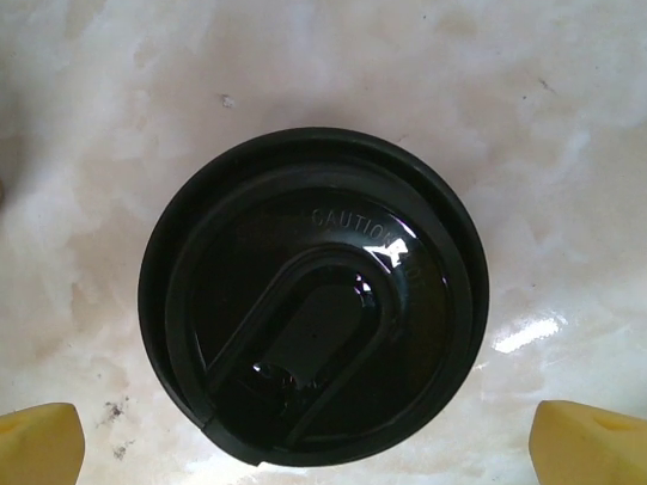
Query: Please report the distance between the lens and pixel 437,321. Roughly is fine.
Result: Maybe 0.12 meters.
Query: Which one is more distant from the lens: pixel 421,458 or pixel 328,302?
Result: Pixel 421,458 is the farther one.
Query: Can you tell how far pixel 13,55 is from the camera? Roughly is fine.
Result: Looks like 0.17 meters.
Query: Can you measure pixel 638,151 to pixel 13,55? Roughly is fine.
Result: Somewhere around 0.22 meters.
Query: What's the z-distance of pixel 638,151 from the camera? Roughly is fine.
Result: 0.15 meters or so.
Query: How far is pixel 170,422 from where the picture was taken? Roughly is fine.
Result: Estimated at 0.18 meters.
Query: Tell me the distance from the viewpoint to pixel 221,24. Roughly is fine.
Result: I'd say 0.16 meters.
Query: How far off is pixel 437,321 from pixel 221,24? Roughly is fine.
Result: I get 0.12 meters.
